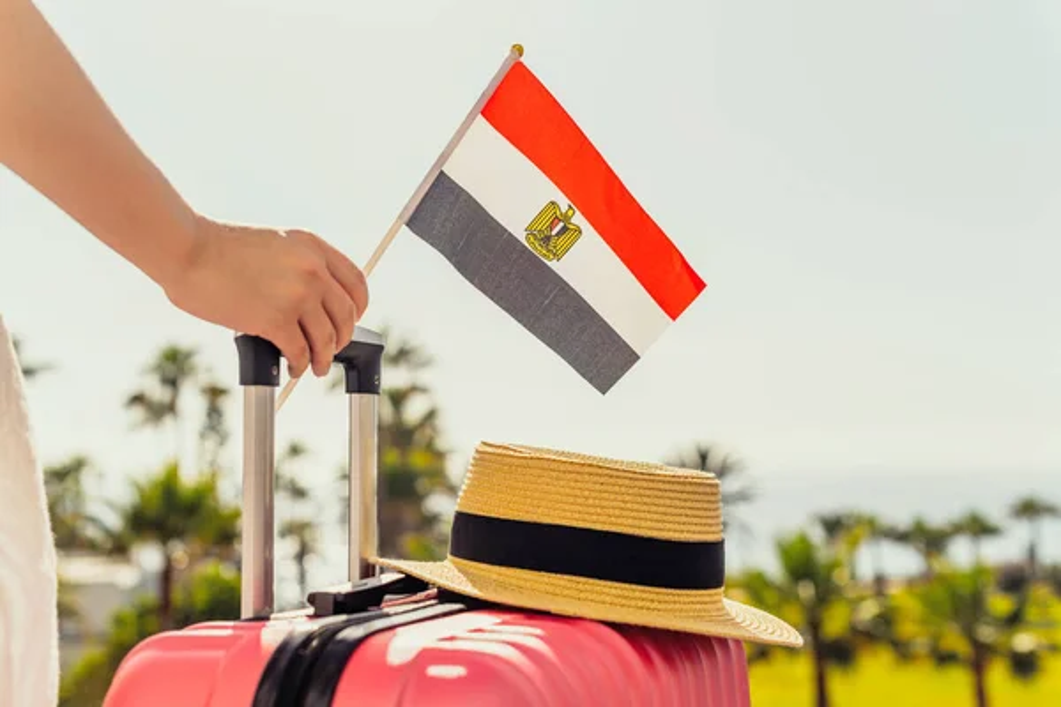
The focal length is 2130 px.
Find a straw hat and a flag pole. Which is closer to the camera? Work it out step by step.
Straw hat: pixel (596, 543), depth ≈ 139.8 cm
Flag pole: pixel (425, 182), depth ≈ 162.9 cm
Depths: 139.8 < 162.9
Answer: straw hat
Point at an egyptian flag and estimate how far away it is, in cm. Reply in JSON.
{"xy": [552, 232], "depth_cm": 170.5}
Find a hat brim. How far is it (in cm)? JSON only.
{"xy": [603, 601], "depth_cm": 137.6}
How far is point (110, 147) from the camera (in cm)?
110.4
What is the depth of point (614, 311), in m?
1.72
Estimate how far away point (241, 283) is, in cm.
116.4
